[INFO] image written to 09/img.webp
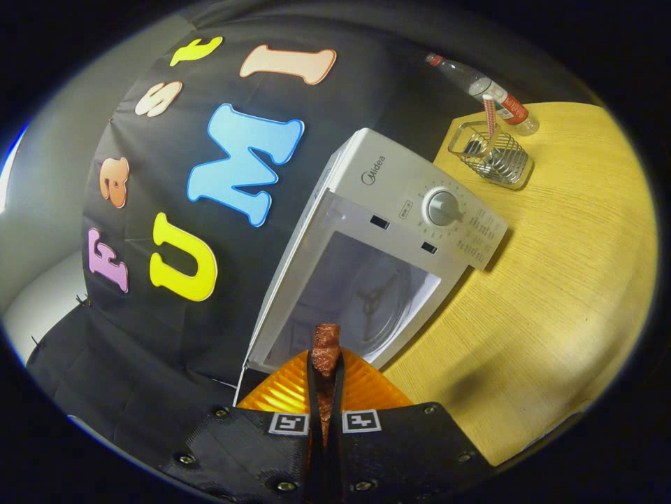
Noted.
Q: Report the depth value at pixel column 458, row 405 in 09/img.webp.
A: about 0.188 m
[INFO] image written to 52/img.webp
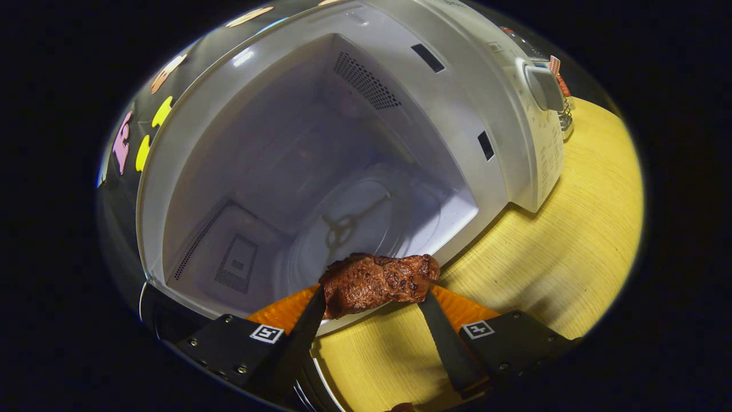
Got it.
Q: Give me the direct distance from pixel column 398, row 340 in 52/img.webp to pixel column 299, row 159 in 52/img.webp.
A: about 0.283 m
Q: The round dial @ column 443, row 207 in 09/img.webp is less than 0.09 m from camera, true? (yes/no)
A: no
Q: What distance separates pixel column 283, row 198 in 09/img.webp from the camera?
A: about 0.597 m
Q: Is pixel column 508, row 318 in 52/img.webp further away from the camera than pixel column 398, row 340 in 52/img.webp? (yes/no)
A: no
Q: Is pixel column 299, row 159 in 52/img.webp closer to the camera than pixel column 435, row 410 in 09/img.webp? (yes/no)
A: no
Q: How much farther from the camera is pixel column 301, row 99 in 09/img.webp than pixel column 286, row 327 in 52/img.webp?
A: 0.392 m
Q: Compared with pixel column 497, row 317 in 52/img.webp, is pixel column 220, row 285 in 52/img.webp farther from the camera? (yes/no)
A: yes
